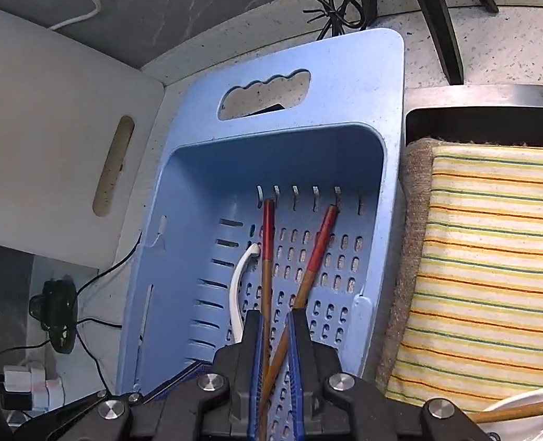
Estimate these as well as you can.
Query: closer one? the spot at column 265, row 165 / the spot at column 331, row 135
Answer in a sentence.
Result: The nearer to the camera, of the spot at column 265, row 165 and the spot at column 331, row 135, is the spot at column 331, row 135.
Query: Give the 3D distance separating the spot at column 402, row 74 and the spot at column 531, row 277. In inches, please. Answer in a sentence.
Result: The distance separating the spot at column 402, row 74 and the spot at column 531, row 277 is roughly 4.6 in.
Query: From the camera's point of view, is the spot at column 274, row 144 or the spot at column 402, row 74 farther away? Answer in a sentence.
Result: Between the spot at column 402, row 74 and the spot at column 274, row 144, the more distant from the lens is the spot at column 274, row 144.
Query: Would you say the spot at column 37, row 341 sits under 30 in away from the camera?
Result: Yes
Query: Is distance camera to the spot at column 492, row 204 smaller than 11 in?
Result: Yes
